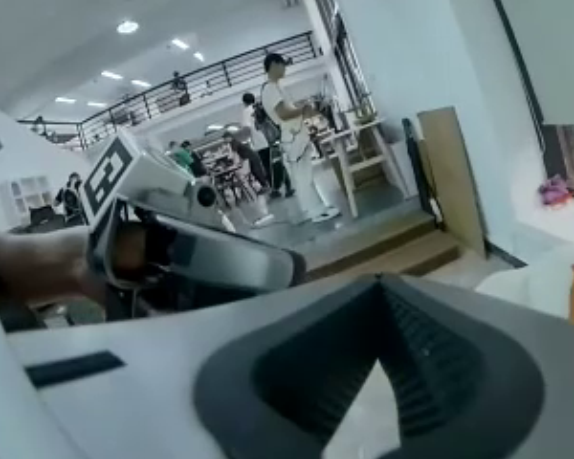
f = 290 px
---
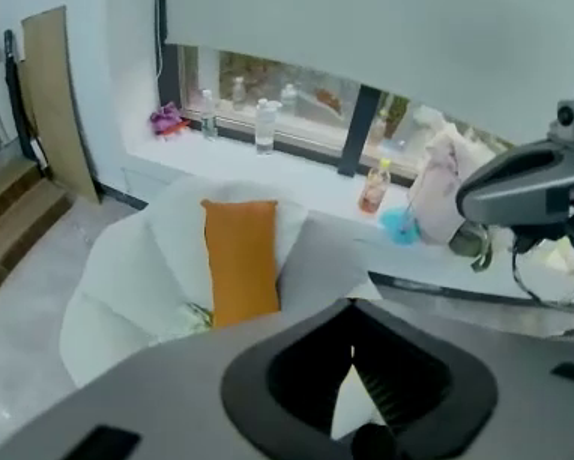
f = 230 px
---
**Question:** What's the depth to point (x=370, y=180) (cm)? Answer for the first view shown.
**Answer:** 316.8 cm.

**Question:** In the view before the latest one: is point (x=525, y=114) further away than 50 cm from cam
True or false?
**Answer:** True.

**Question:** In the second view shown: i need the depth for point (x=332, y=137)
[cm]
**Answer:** 98.3 cm.

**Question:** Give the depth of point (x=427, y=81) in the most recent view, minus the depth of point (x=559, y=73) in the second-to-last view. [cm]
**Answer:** -17.9 cm.

